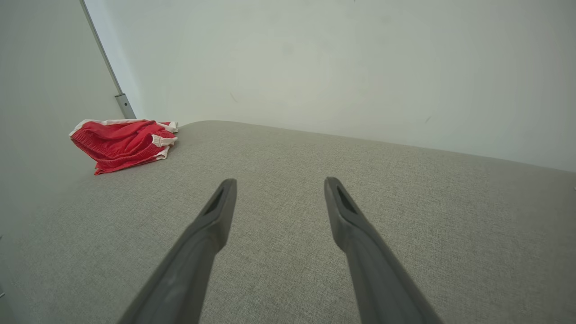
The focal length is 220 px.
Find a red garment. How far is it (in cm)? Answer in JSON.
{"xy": [124, 143], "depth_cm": 42.4}
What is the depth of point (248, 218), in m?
0.25
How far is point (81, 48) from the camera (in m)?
0.78
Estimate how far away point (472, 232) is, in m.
0.20
